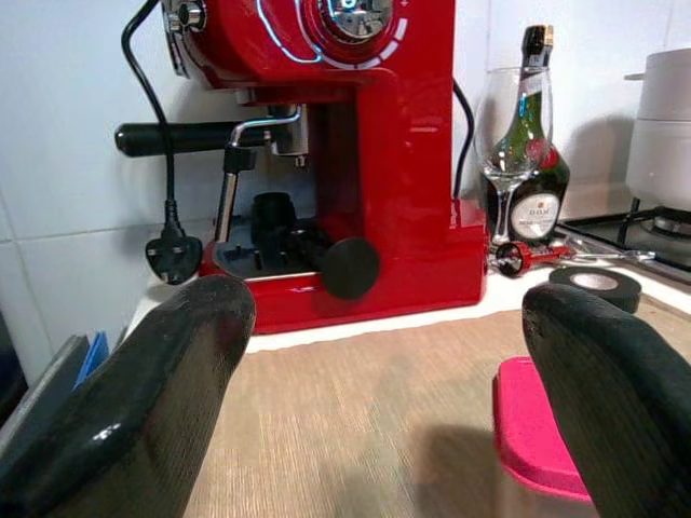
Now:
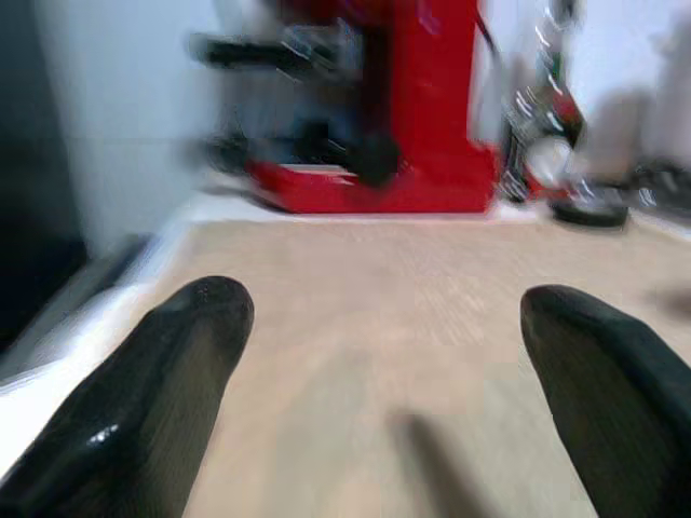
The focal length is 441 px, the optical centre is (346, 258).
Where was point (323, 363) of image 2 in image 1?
out of view
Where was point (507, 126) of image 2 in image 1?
[489, 184]
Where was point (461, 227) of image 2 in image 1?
[455, 328]
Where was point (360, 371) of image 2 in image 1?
out of view
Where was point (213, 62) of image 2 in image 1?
[145, 154]
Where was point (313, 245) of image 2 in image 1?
[286, 399]
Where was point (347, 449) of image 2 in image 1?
out of view
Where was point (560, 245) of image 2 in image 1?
hidden
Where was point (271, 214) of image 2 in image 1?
hidden
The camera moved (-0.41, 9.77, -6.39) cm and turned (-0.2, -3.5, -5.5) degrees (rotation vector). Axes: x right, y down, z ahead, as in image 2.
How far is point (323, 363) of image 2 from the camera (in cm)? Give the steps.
In image 1: out of view, so can't triangulate
Depth by eye ≈ 19.7 cm
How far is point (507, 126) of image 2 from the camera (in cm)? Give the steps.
In image 1: (489, 184)
Lens distortion: small
Without the rotation = (489, 184) rotated by (0.2, 3.5, 5.5) degrees = (526, 196)
Parallax in y = 196 − 126 = 70 px
Pixels from centre = 196 − 258 = -62 px
Depth = (focal length × move down − pixels from centre × move ahead) / parallax = (441 × 9.77 − (-62) × (-6.39)) / 70 = (4308.57 − 396.18) / 70 = 3912.39 / 70 = 55.9 cm
